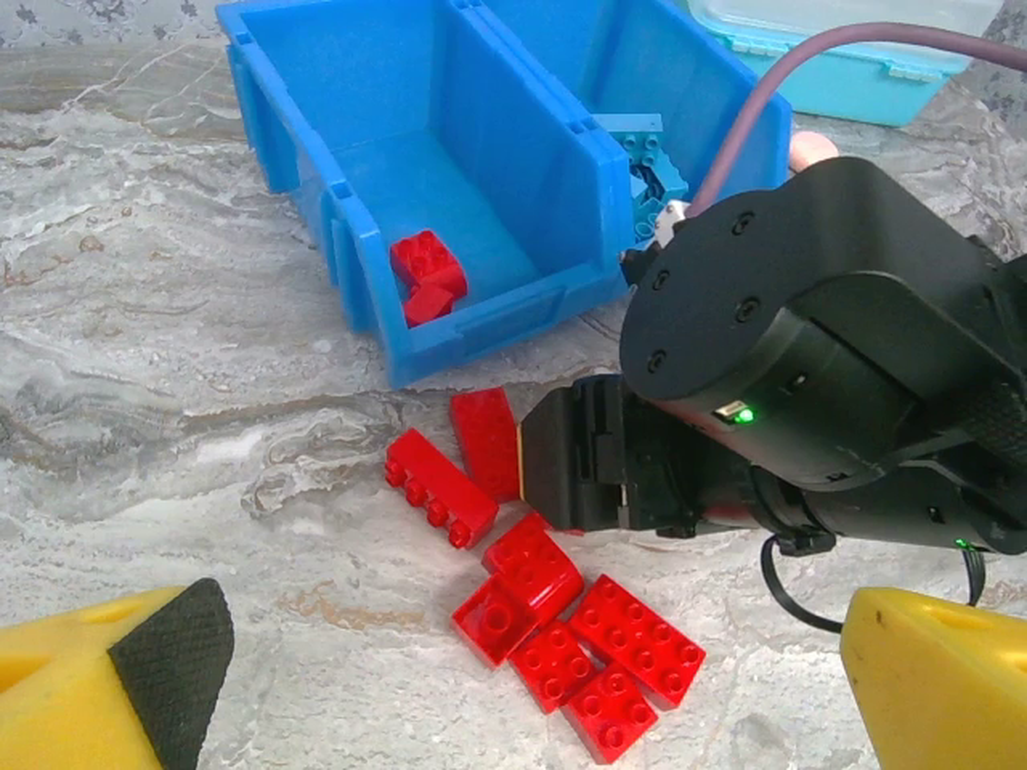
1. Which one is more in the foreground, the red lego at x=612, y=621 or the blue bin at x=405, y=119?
The red lego
